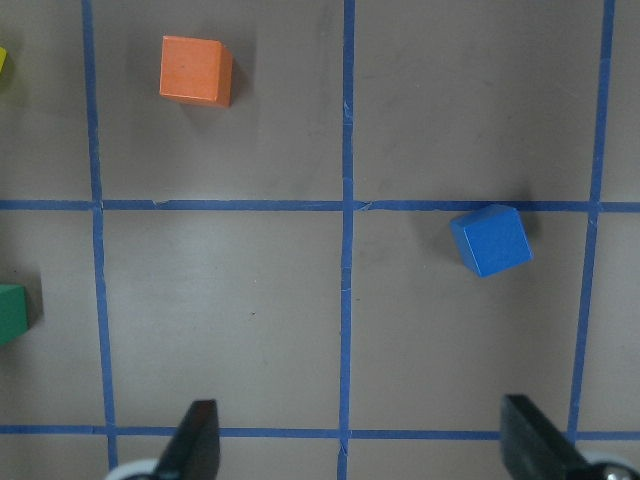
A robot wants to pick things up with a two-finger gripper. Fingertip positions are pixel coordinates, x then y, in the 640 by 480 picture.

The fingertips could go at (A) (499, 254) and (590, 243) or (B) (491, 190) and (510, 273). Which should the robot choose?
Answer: B

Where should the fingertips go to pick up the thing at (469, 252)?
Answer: [[445, 255], [529, 221]]

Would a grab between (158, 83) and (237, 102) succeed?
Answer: Yes

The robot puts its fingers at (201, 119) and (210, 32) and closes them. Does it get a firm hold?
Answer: Yes

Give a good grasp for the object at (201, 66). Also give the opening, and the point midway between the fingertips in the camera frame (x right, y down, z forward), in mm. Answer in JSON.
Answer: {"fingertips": [[201, 37], [202, 115]], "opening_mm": 67, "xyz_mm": [-108, -147, 418]}

